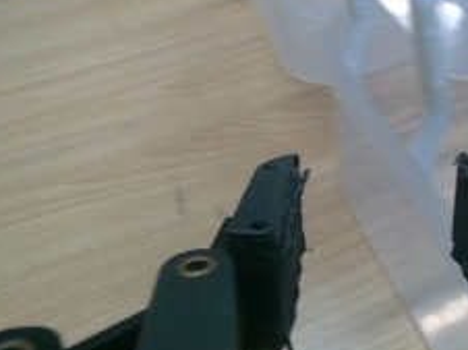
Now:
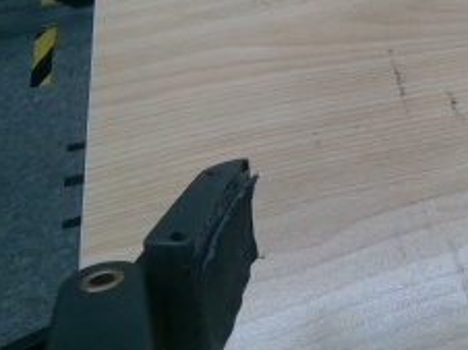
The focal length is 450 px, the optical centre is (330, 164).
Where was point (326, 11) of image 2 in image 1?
[124, 148]
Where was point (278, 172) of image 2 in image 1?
[74, 294]
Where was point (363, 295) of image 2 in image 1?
out of view
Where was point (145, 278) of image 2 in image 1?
on the gripper
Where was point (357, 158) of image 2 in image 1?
[141, 271]
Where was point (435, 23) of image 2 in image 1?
[212, 150]
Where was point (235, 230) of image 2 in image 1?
on the gripper
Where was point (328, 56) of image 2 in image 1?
[123, 187]
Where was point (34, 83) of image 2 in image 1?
out of view
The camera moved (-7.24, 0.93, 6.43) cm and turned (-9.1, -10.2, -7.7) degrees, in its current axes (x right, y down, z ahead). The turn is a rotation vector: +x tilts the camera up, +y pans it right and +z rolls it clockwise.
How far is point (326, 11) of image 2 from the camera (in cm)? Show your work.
In image 1: (124, 148)
Lens distortion: small
With the camera's turn undone = (124, 148) rotated by (9.1, 10.2, 7.7) degrees = (219, 57)
Disparity in x = 219 - 326 = -107 px
Pixels from centre = 219 - 330 = -111 px
Depth = (focal length × move right - pixels from centre × move ahead) / disparity = (450 × (-7.24) - (-111) × 6.43) / (-107) = (-3258 - (-713.73)) / (-107) = -2544.27 / (-107) = 23.8 cm
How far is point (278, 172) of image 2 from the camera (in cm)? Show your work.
In image 1: (74, 294)
Lens distortion: small
With the camera's turn undone = (74, 294) rotated by (9.1, 10.2, 7.7) degrees = (167, 186)
Disparity in x = 167 - 278 = -111 px
Pixels from centre = 167 - 330 = -163 px
Depth = (focal length × move right - pixels from centre × move ahead) / disparity = (450 × (-7.24) - (-163) × 6.43) / (-111) = (-3258 - (-1048.09)) / (-111) = -2209.91 / (-111) = 19.9 cm
